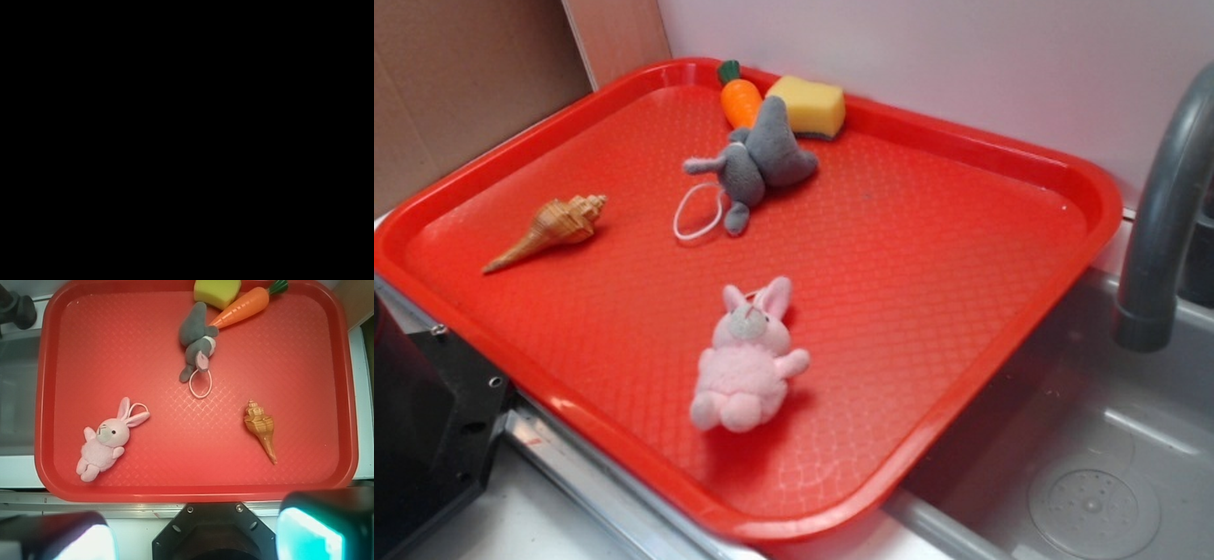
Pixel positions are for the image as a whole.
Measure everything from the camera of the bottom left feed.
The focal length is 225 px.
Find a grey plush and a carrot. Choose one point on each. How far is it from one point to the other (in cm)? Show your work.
Grey plush: at (198, 340), depth ~ 24.7 cm
Carrot: at (243, 306), depth ~ 26.6 cm
Offset across the image ~ 7.8 cm
Depth offset = 26.6 - 24.7 = 1.9 cm
Total distance = sqrt(offset across the image**2 + depth offset**2) = sqrt(7.8**2 + 1.9**2) = 8.0 cm
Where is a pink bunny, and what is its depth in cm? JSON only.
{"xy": [107, 440], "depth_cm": 25.2}
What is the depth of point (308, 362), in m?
0.286
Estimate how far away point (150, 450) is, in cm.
27.7
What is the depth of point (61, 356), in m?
0.281
